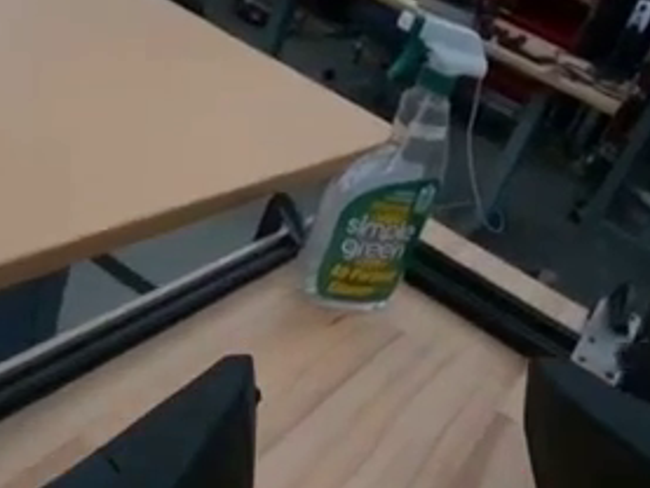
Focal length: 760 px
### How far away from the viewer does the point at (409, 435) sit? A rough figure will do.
0.60m

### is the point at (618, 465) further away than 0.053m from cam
Yes

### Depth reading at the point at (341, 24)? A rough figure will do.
3.67m

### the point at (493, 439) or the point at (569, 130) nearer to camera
The point at (493, 439)

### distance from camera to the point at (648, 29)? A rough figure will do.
2.54m

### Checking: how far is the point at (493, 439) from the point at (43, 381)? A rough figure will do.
0.36m

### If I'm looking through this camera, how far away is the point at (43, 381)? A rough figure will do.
0.50m

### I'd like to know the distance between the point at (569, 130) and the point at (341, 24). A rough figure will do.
1.25m

